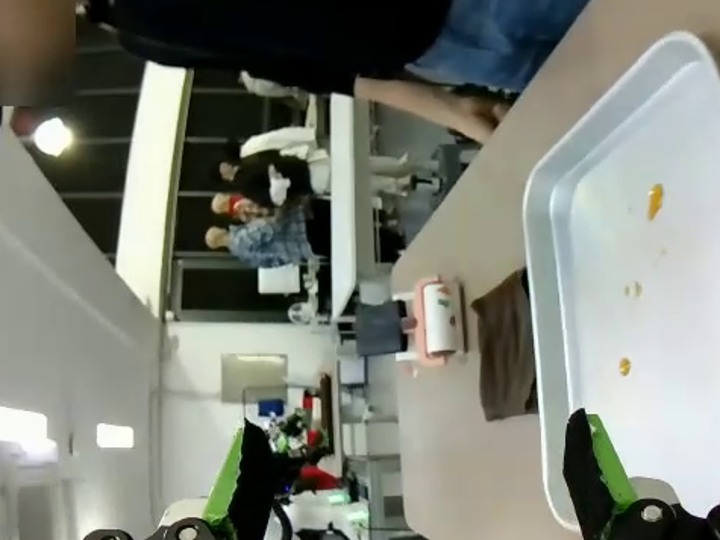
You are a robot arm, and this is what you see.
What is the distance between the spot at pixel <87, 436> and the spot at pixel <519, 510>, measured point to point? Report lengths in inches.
Roughly 149.4 in.
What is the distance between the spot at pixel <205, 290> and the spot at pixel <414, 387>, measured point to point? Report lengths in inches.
Roughly 211.7 in.
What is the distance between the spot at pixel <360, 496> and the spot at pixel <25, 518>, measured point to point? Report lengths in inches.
Roughly 74.3 in.
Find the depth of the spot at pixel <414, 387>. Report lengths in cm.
Roughly 109.2 cm.
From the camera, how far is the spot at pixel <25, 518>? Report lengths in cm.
Around 245.2 cm.
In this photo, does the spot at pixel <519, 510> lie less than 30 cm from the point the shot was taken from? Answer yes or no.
no
